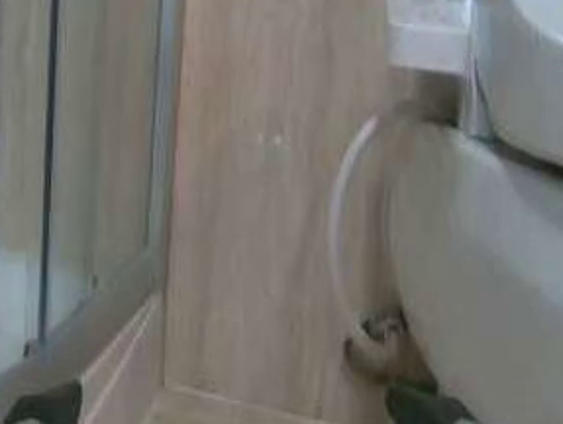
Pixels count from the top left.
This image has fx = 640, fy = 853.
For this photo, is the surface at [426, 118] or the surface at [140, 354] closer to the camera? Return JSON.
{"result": "surface at [426, 118]"}

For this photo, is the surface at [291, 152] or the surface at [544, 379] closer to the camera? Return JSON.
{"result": "surface at [544, 379]"}

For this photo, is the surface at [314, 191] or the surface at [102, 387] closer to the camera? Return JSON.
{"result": "surface at [102, 387]"}

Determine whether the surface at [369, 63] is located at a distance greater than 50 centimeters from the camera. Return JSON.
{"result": true}

